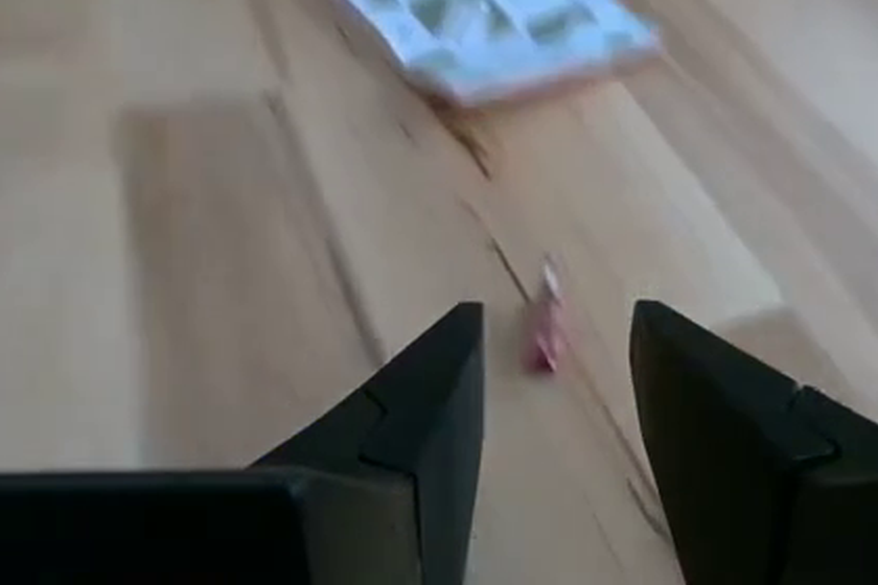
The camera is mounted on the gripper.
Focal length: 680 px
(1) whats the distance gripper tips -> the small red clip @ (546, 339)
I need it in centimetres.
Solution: The small red clip @ (546, 339) is 3.0 cm away.
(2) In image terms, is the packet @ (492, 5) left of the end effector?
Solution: yes
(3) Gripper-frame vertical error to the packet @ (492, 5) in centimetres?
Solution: Roughly 4.3 cm up.
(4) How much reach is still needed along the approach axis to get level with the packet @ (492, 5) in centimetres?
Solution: Something like 11.9 cm.
